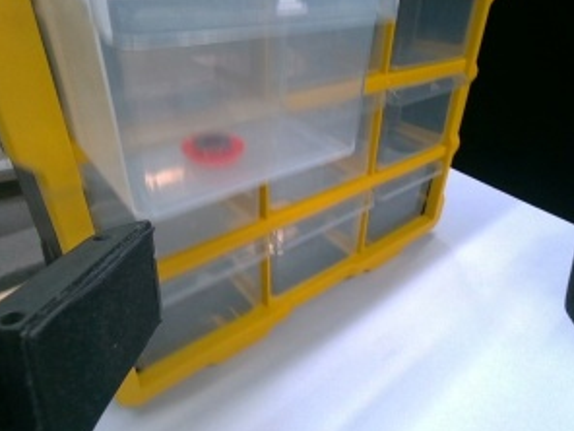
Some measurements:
which nearer the spot at pixel x=196, y=12 or the drawer seen at x=227, y=94	the spot at pixel x=196, y=12
the spot at pixel x=404, y=208 depth value	47.8 centimeters
the spot at pixel x=417, y=76 or the spot at pixel x=235, y=88 nearer camera	the spot at pixel x=235, y=88
depth at the spot at pixel x=175, y=49	13.8 centimeters
the spot at pixel x=169, y=22 to the drawer seen at x=227, y=94 straight line	4.2 centimeters
camera proximity the spot at pixel x=194, y=325 vs the spot at pixel x=169, y=22	the spot at pixel x=169, y=22
3D dist the spot at pixel x=417, y=76 to the spot at pixel x=175, y=49	28.7 centimeters
Distance (the spot at pixel x=194, y=325, the spot at pixel x=404, y=208)	26.6 centimeters
